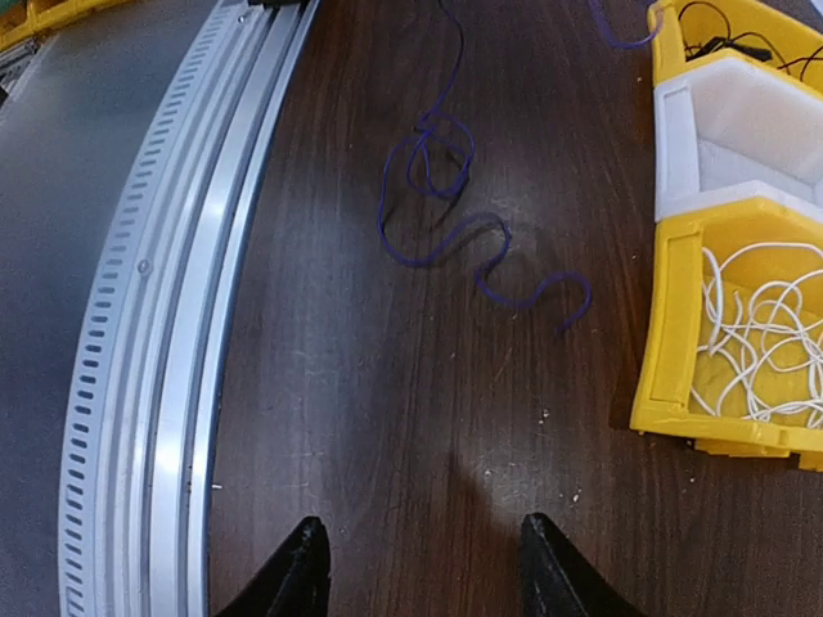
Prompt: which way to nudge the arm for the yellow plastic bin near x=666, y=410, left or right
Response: Easy: right.

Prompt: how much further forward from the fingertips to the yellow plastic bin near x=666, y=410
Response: 80 millimetres more.

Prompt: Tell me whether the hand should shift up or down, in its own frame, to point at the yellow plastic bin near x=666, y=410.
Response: Move down.

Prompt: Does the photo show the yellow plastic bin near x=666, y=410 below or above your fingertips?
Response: The yellow plastic bin near x=666, y=410 appears above the fingertips in the photo.

